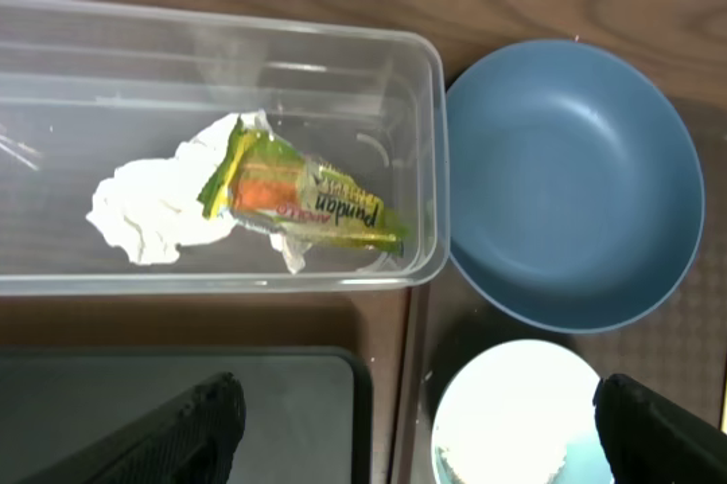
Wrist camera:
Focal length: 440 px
Prompt: So in this frame, is the gripper off to the left or the right of the dark-blue bowl at pixel x=575, y=166?
[a] right
[b] left
Response: [b]

Prompt: relative to the dark-blue bowl at pixel x=575, y=166, is the brown tray at pixel x=665, y=350 down or up in the photo
[a] down
[b] up
Response: [a]

Prompt: Horizontally in the image, which side of the gripper is the brown tray at pixel x=665, y=350 on?
[a] right
[b] left
Response: [a]

